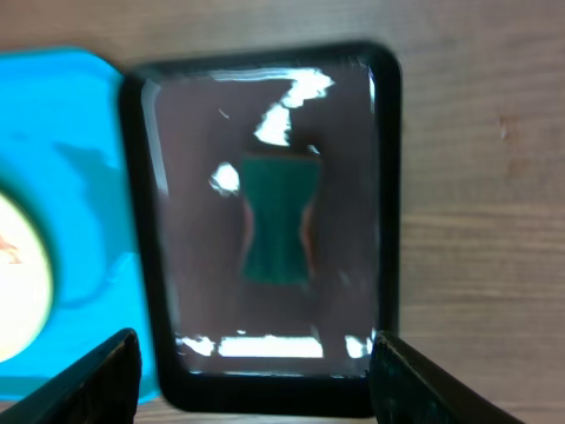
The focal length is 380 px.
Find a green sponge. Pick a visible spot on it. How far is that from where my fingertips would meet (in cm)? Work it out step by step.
Where the fingertips would meet: at (252, 350), depth ~ 9.5 cm
Green sponge: at (278, 177), depth ~ 29.3 cm
Ahead = object depth - fingertip depth = 29.3 - 9.5 = 19.8 cm
Right of the fingertips ~ 1.9 cm
Down from the fingertips ~ -6.0 cm
Straight-line distance = sqrt(ahead**2 + right**2 + down**2) = sqrt(19.8**2 + 1.9**2 + (-6.0)**2) = 20.8 cm
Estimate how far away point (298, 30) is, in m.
0.271
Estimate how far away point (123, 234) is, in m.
0.325
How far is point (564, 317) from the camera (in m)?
0.290
